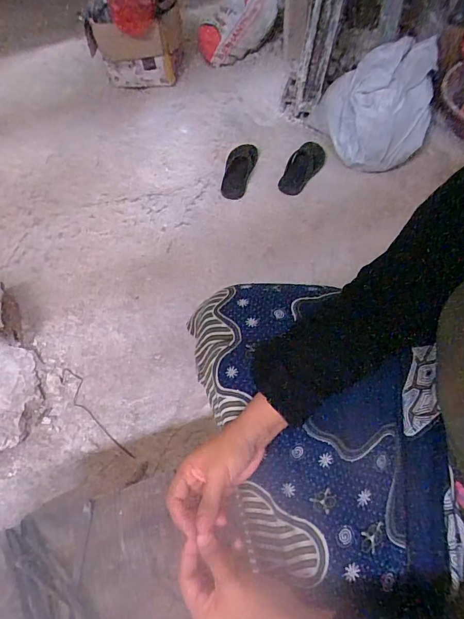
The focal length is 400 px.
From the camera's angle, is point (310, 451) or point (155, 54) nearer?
point (310, 451)

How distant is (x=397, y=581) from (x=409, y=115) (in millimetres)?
1461

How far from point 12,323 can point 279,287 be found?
3.560 ft

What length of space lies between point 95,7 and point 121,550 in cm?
197.5

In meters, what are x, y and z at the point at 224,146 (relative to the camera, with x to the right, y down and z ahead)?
(-0.030, -0.646, 1.583)

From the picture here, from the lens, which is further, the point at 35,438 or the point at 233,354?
the point at 35,438

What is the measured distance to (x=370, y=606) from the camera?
0.37 meters

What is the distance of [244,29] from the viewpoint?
1697 mm

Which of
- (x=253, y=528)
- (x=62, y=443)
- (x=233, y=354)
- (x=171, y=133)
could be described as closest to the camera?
(x=253, y=528)

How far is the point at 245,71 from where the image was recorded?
176.2 centimetres

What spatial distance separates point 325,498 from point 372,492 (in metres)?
0.05

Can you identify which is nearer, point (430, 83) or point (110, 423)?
point (110, 423)

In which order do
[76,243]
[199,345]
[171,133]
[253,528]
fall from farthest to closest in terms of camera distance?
1. [171,133]
2. [76,243]
3. [199,345]
4. [253,528]

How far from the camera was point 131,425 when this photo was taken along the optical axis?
118.9cm

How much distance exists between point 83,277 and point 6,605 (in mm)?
1070

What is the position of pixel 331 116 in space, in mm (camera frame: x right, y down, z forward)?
(352, -685, 1414)

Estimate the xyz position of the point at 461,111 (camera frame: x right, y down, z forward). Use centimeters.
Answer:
(78.3, -67.4, 136.0)

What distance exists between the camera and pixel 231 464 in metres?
0.40

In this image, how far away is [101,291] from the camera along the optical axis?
141.2 centimetres

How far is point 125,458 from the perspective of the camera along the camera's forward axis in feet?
3.79

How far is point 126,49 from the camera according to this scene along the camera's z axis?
177.0 centimetres

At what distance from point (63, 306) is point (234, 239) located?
645 millimetres

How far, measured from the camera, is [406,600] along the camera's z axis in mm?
373
